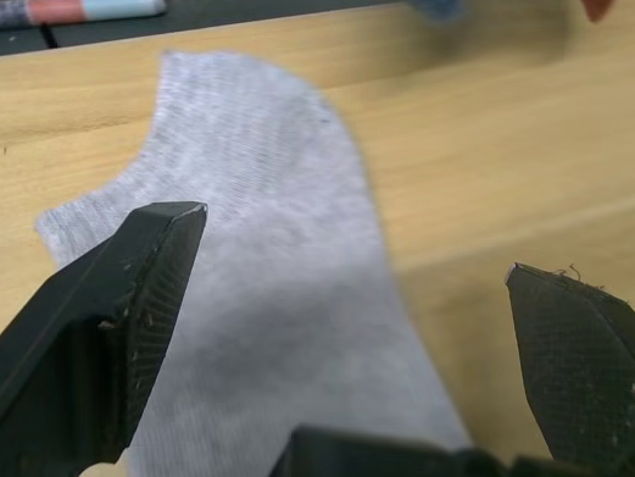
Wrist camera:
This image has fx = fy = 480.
From the viewpoint of this photo, the sock at (271,300) is 0.134 m away.
From the camera's viewpoint, the farther of the spot at (343,401) and the spot at (120,393) is the spot at (343,401).
In this image, the depth of the spot at (396,198) is roughly 0.161 m.
From where the picture was taken, the spot at (391,469) is about 0.053 m away.
Seen from the camera, the spot at (583,426) lies at a depth of 0.076 m.
The camera sees the spot at (339,348) at a depth of 0.128 m.
In this image, the depth of the spot at (362,281) is roughly 0.139 m.
